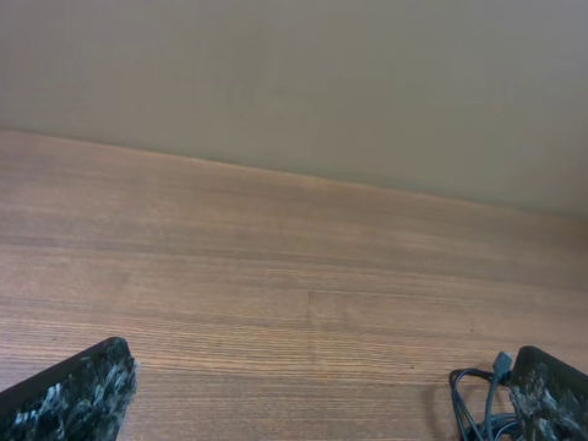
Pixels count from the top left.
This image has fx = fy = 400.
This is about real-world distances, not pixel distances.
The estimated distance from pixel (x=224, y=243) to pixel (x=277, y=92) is 0.26 metres.
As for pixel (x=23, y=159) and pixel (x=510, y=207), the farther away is pixel (x=510, y=207).
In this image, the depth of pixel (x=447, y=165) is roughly 0.64 metres.
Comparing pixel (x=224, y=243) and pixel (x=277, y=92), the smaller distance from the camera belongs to pixel (x=224, y=243).
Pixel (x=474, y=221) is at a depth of 0.60 metres.
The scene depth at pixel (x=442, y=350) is 0.35 metres.
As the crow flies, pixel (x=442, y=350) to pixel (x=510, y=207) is 0.44 metres.
